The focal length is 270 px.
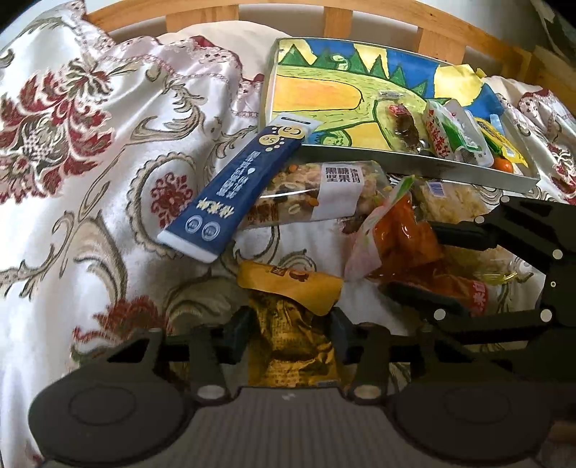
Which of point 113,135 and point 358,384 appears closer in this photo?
point 358,384

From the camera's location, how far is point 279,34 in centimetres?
31.4

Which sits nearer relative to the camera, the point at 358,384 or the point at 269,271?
the point at 358,384

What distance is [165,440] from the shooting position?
4.0 centimetres

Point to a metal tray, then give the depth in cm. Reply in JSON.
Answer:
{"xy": [413, 158], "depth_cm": 22.1}

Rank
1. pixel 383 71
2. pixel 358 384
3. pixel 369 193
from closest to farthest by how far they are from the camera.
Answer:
pixel 358 384 → pixel 369 193 → pixel 383 71

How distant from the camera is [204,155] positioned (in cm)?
21.0

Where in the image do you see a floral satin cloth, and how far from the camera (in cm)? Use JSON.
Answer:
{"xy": [90, 162], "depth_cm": 19.0}

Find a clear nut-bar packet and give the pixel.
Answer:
(317,194)

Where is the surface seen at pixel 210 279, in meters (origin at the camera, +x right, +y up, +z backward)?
(-0.051, -0.019, -0.168)

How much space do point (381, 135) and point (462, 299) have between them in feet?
0.685

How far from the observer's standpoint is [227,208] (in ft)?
0.518

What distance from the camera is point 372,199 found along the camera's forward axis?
19.0 centimetres

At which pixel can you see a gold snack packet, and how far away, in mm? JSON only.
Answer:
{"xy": [293, 324], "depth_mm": 139}

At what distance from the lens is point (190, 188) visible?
0.184 metres

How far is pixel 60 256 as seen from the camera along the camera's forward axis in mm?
133

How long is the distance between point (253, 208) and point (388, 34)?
45.1 centimetres

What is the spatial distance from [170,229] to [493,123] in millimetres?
437

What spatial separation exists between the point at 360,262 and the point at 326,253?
0.029 metres

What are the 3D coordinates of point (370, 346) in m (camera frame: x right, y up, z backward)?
(0.027, -0.032, -0.082)

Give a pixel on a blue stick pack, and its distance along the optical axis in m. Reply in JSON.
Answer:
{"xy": [237, 190], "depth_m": 0.166}

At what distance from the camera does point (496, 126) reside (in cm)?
27.7
